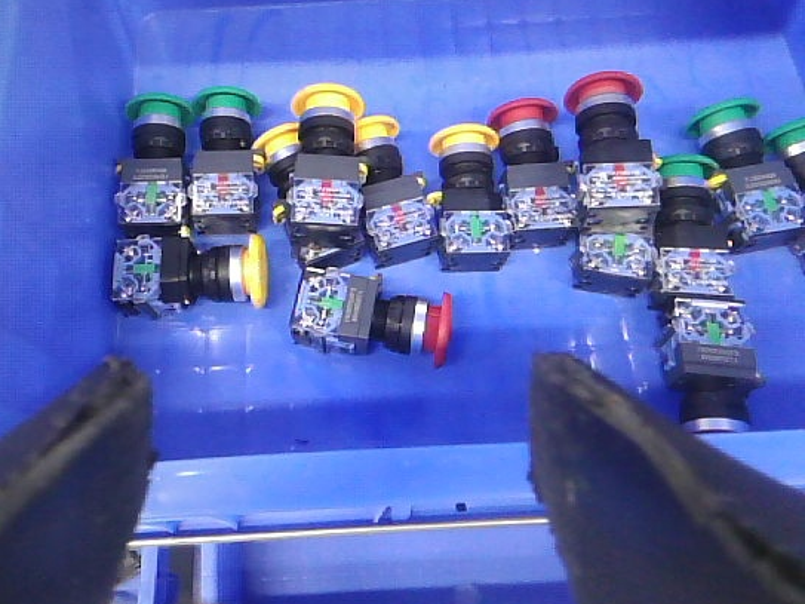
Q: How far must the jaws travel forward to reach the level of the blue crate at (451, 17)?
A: 0.379 metres
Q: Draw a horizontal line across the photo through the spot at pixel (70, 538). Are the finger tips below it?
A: no
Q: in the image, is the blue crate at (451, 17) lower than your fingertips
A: no
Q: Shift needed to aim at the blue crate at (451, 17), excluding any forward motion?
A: 0.080 metres to the right, 0.041 metres up
